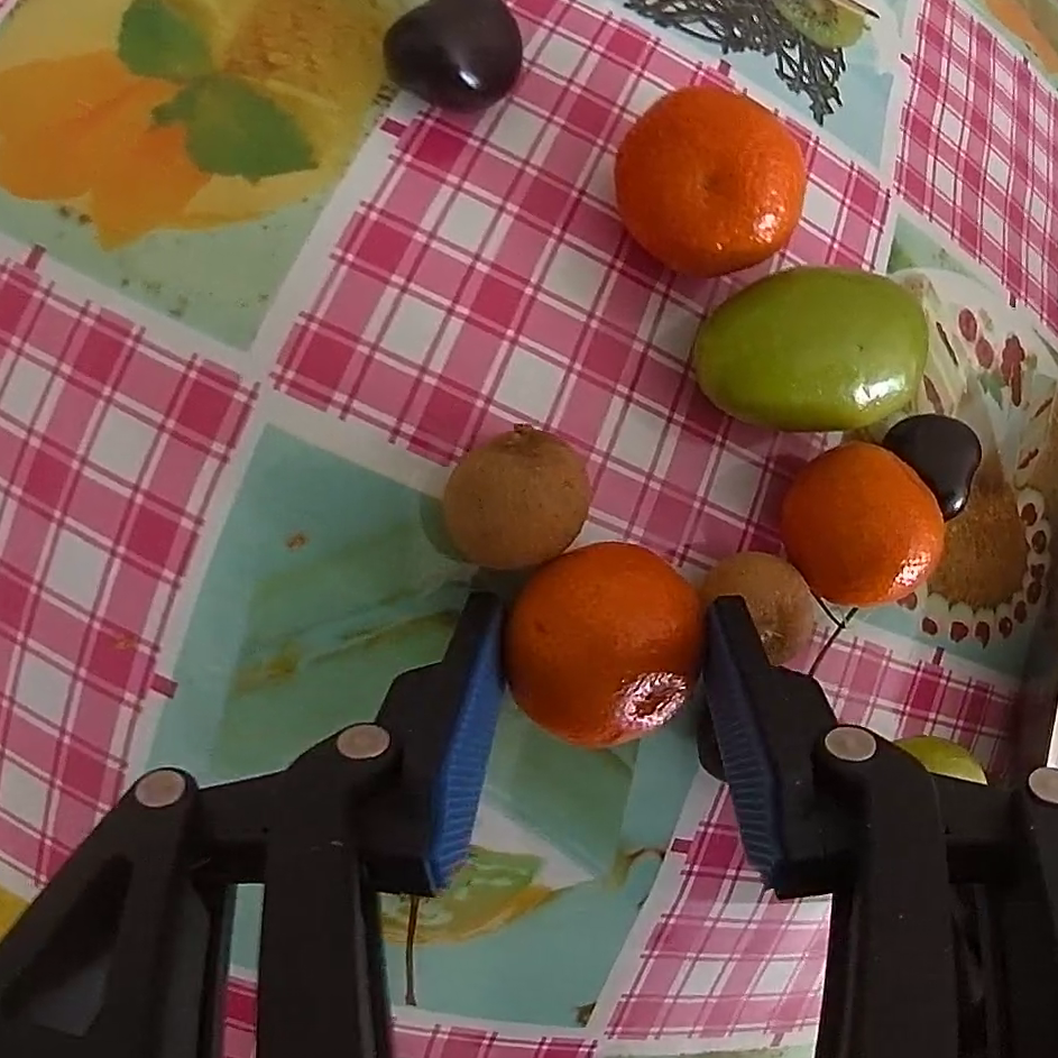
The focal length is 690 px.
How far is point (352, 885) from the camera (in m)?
0.054
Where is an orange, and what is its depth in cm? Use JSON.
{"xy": [604, 642], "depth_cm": 10.8}
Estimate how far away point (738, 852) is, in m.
0.148
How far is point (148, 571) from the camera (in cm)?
11.0
